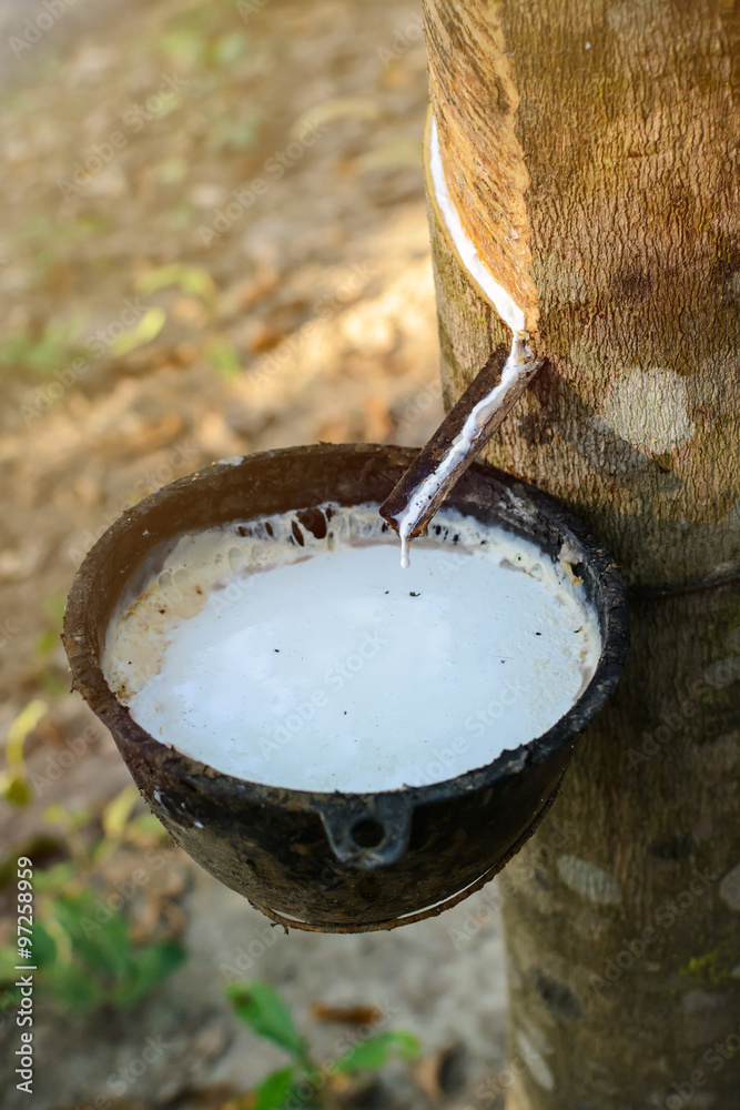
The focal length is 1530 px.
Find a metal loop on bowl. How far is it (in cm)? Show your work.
Location: (367, 830)
Edges: (325, 831), (409, 829)
Size in pixels = √((409 − 325)² + (831 − 829)²) = 84 px
Real size ≈ 2.1 cm
Depth = focal length × real size ÷ size in pixels = 1530 × 2.1 ÷ 84 = 38.2 cm
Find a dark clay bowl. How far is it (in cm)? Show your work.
Location: (338, 830)
Edges: (179, 484), (467, 892)
Size in pixels = √((467 − 179)² + (892 − 484)²) = 499 px
Real size ≈ 13.5 cm
Depth = focal length × real size ÷ size in pixels = 1530 × 13.5 ÷ 499 = 41.4 cm
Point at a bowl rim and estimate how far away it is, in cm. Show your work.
Location: (360, 799)
Edges: (71, 662), (626, 639)
Size in pixels = √((626 − 71)² + (662 − 639)²) = 555 px
Real size ≈ 14.8 cm
Depth = focal length × real size ÷ size in pixels = 1530 × 14.8 ÷ 555 = 40.8 cm
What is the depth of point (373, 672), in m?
0.448
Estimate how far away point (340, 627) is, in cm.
46.6
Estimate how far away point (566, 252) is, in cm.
41.4
